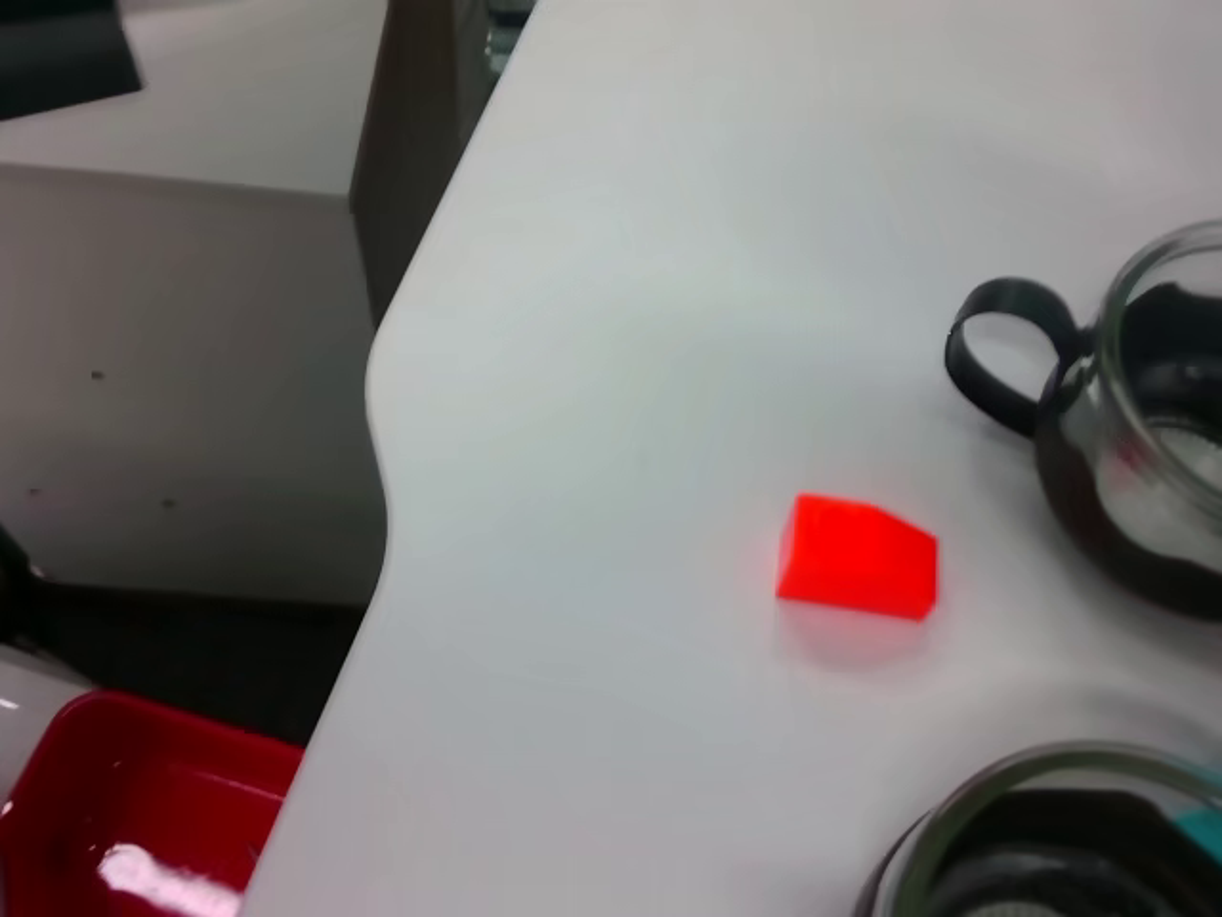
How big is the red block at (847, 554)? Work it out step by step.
Actual span ≈ 3.2 cm
Endpoints: (783, 543), (939, 570)
Span in the image = √((939 − 783)² + (570 − 543)²) = 158 px
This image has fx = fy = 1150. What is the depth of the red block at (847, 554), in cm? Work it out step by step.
Distance from the camera = focal length × actual span ÷ span in the image = 1150 × 3.2 ÷ 158 = 23.3 cm
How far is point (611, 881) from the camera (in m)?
0.212
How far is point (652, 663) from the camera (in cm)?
23.3
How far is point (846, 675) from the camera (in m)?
0.234
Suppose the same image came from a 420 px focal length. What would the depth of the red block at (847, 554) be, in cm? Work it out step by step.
Distance from the camera = focal length × actual span ÷ span in the image = 420 × 3.2 ÷ 158 = 8.5 cm
